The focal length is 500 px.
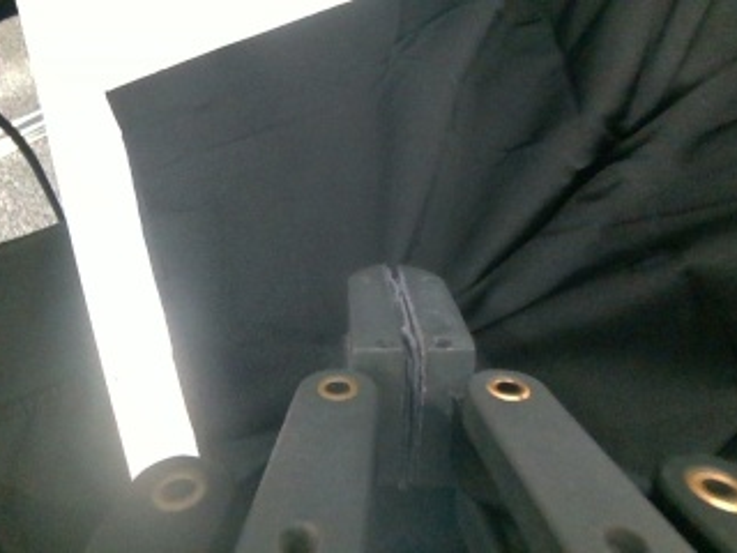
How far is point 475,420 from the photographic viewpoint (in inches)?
2.72

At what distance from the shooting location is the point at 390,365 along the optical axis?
0.078 meters

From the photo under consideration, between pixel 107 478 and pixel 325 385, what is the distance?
0.683ft

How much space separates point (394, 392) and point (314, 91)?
133 mm

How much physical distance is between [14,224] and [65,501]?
3.253 feet

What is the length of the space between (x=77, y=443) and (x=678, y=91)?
0.937 ft

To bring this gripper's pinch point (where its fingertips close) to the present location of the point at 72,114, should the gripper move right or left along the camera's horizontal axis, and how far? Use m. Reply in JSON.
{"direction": "left", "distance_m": 0.109}

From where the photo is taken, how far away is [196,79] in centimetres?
17.8

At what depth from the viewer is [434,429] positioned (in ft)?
0.262

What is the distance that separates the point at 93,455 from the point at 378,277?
199mm

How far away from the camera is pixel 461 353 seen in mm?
76

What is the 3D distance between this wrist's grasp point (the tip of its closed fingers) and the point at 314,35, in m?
0.115

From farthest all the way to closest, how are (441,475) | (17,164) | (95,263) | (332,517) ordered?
(17,164), (95,263), (441,475), (332,517)

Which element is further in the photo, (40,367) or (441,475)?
(40,367)

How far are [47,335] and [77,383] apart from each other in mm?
32

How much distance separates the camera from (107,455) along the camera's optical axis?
22.9cm

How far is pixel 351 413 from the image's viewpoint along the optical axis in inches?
2.58

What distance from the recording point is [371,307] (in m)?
0.089

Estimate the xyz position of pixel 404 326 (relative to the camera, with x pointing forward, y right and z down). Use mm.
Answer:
(84, 6, 8)

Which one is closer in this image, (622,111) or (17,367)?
(622,111)

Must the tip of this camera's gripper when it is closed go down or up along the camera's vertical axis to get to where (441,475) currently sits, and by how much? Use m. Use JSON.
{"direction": "down", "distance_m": 0.026}

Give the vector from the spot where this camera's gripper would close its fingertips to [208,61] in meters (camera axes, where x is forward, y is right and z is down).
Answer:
(0.065, -0.062, -0.084)

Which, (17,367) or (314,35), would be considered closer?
(314,35)

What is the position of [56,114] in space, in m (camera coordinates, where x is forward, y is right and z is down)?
(0.173, -0.111, -0.058)

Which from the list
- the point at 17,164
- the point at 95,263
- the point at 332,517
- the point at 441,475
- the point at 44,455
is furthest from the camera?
the point at 17,164

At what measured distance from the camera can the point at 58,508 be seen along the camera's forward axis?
0.723ft

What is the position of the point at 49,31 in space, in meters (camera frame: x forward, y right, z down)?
(0.191, -0.126, -0.097)
